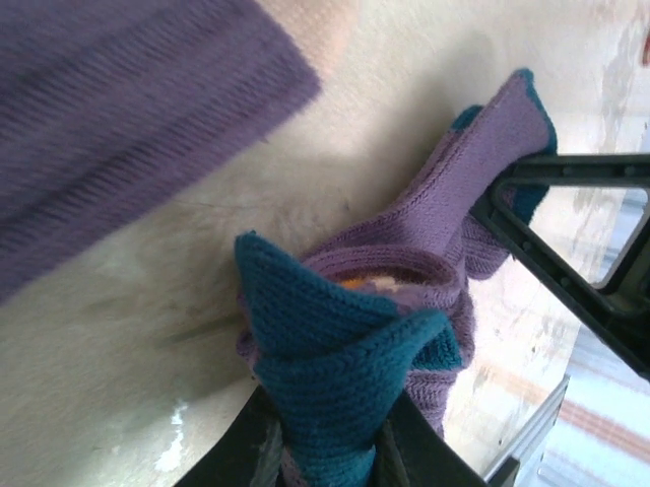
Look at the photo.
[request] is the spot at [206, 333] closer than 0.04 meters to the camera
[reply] nope
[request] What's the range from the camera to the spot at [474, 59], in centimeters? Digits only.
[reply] 13.7
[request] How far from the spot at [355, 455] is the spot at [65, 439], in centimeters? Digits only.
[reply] 5.4
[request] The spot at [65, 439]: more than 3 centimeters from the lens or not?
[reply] yep
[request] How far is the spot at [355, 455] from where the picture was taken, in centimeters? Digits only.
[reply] 6.7
